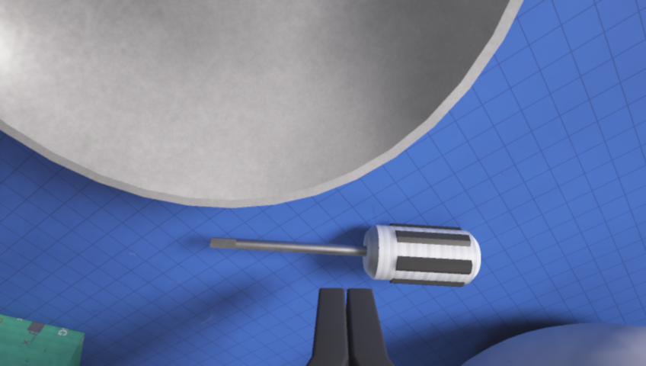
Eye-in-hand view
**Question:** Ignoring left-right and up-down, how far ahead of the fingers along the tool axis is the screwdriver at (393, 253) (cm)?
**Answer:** 1.0 centimeters

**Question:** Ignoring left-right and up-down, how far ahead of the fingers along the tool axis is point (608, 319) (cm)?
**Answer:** 3.5 centimeters

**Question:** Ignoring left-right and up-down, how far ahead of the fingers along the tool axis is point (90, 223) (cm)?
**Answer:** 2.8 centimeters

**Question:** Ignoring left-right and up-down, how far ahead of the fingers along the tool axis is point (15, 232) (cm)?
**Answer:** 2.7 centimeters

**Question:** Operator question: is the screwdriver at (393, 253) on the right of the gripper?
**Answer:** Yes

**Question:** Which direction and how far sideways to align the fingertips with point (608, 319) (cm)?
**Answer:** Right: 14.0 centimeters

